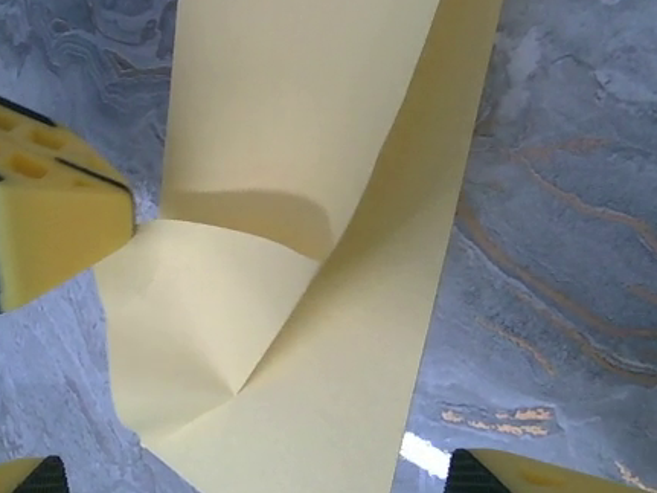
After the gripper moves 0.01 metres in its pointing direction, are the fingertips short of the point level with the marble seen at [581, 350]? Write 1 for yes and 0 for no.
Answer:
1
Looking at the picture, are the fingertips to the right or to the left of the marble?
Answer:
Left
